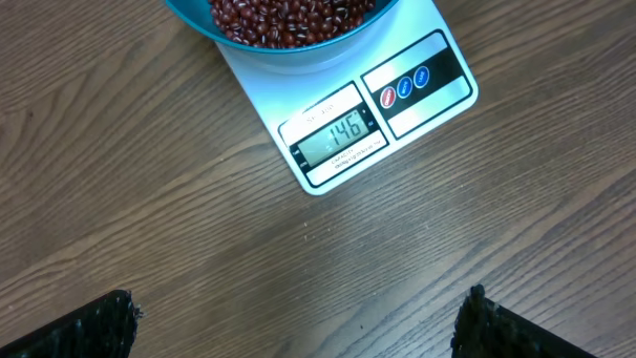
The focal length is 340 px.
(1) Estimate the left/right move needed to align the gripper with the white scale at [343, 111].
Solution: 3.2 centimetres right.
(2) what is distance of the white scale to the camera
Solution: 25.6 centimetres.
(3) Identify whether the end effector should move up or down in the wrist image to point at the white scale.
Solution: Up.
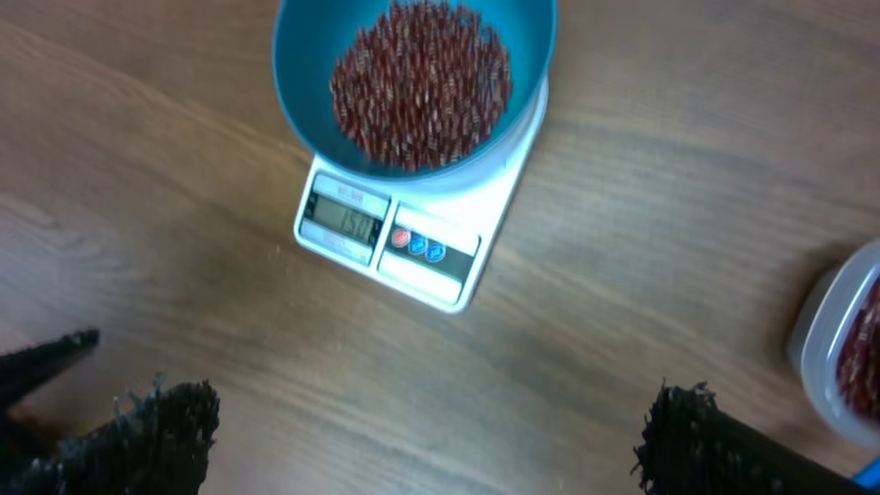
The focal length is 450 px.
(4) Estimate the left/right move needed to align the gripper with the blue bowl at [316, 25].
Solution: 8.0 centimetres left.
(5) what is distance of the white scale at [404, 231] to the camera
Solution: 33.1 centimetres.
(6) Identify whether the end effector should move up or down in the wrist image to point at the blue bowl.
Solution: Up.
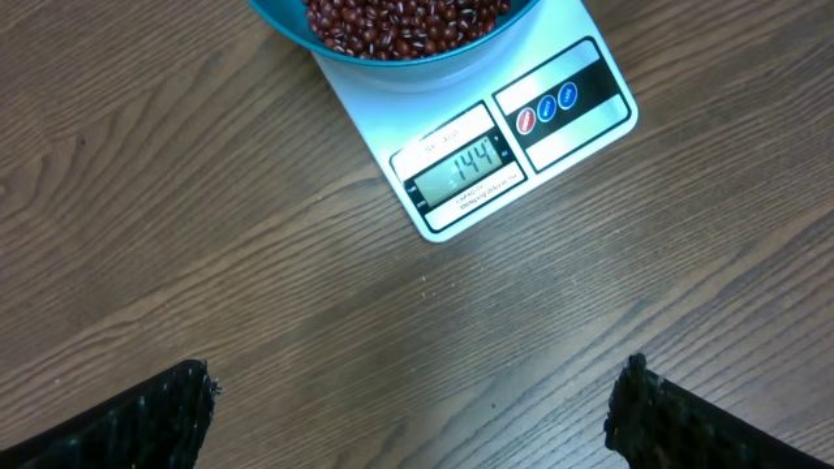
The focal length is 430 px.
(7) Estimate the left/right move needed to align the gripper with the white scale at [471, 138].
Solution: 3.2 centimetres right.
(8) what is distance of the display at [461, 170] to the camera
Solution: 25.9 centimetres.
(9) Identify whether the end effector should move up or down in the wrist image to point at the white scale.
Solution: Up.
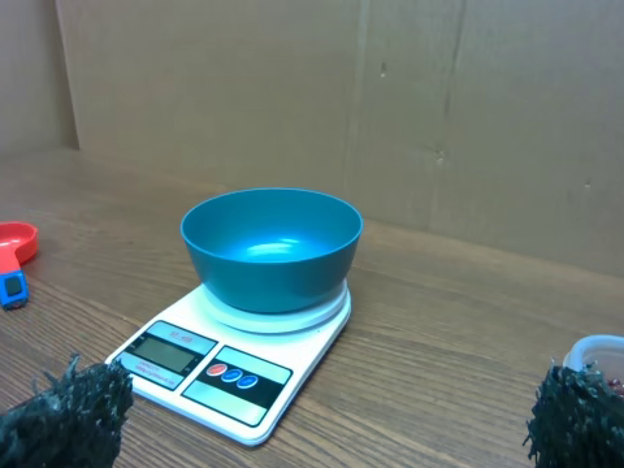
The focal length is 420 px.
(10) Estimate the left/right move needed to align the gripper with the bowl at [269, 235].
Solution: 7.8 centimetres left.
(11) what is distance of the scale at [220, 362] to the camera
Solution: 33.7 centimetres.
